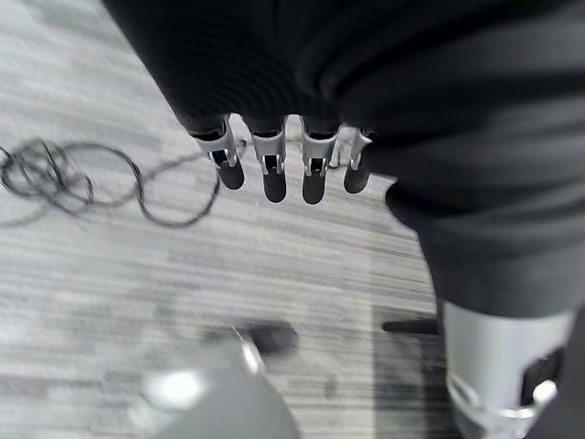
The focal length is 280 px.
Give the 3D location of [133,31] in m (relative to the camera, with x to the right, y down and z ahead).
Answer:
(-0.038, -0.048, 0.066)

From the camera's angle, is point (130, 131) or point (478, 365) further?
point (130, 131)

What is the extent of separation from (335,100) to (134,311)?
60.0cm

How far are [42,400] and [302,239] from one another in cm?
55.4

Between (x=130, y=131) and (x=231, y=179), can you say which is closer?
(x=231, y=179)

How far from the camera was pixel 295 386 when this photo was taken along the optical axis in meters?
0.61

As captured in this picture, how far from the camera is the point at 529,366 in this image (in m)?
0.07

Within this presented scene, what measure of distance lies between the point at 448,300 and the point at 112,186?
2.205 ft

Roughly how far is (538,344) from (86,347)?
0.64m

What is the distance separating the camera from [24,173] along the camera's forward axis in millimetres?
547

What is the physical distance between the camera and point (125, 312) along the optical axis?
1.767 feet

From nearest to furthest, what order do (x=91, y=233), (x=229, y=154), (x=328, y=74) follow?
(x=328, y=74)
(x=229, y=154)
(x=91, y=233)

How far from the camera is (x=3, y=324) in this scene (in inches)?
18.99

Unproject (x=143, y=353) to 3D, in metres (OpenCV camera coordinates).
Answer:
(-0.288, 0.216, 0.529)

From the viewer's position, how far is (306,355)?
2.079 feet

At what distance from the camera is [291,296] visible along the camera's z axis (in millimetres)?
650

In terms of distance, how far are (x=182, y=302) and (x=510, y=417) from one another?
57.7 cm

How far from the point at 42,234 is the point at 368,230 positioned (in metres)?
0.71

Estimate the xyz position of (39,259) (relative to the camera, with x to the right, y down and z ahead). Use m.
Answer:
(-0.474, 0.042, 0.521)

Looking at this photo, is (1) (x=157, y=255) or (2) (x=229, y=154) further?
(1) (x=157, y=255)

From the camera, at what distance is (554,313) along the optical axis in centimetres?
6.2

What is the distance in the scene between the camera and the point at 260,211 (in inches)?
26.41

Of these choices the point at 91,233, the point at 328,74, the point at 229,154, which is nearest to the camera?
the point at 328,74
